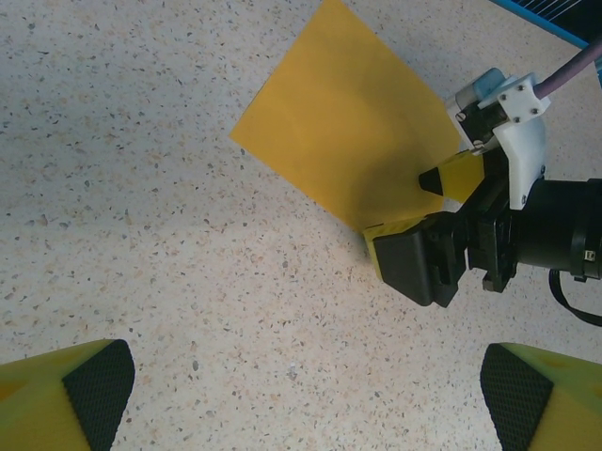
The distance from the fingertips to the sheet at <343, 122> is 252 mm.
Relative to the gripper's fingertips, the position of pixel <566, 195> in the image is higher.
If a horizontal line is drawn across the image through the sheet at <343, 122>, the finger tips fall below it.
